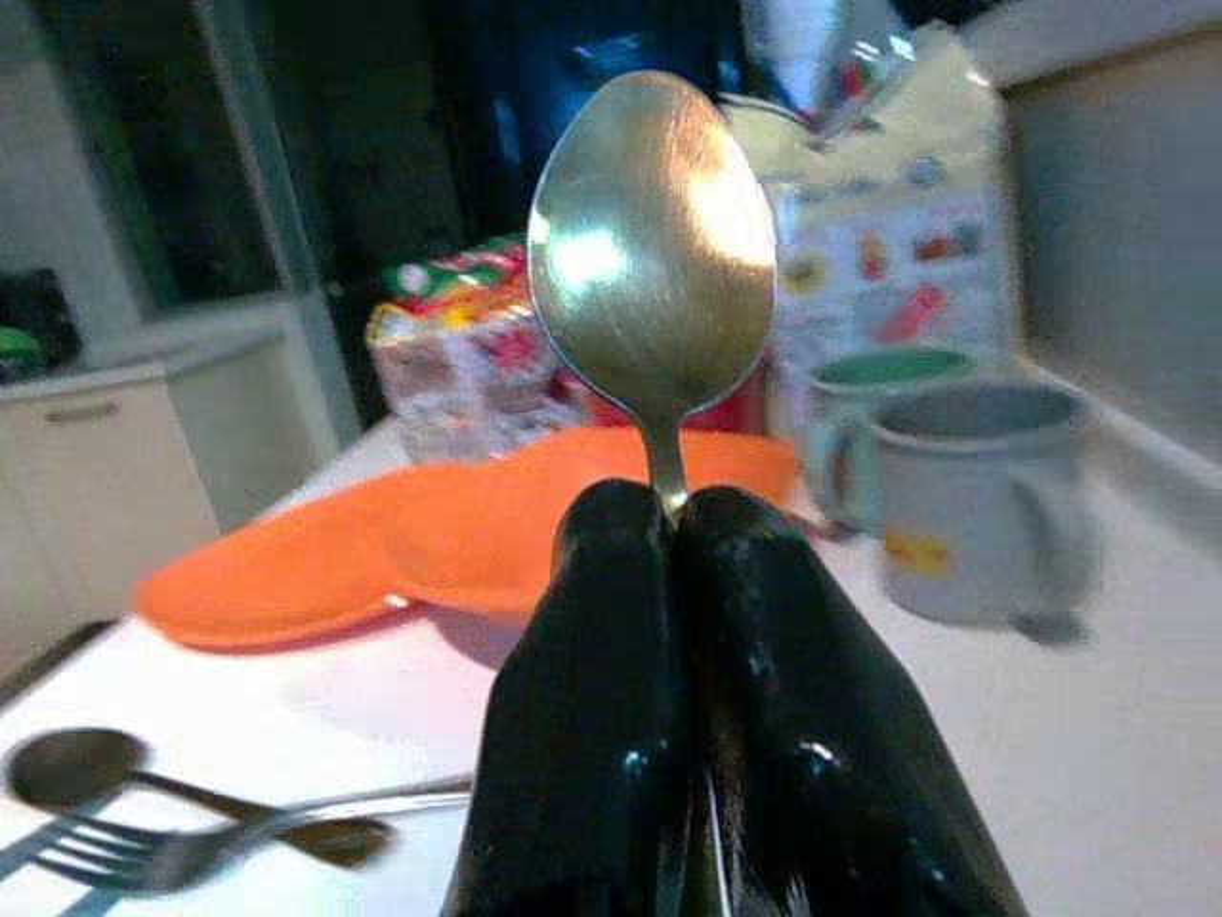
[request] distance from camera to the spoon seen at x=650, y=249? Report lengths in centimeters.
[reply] Approximately 12.2 cm.
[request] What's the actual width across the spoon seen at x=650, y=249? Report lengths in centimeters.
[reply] Approximately 4.2 cm.
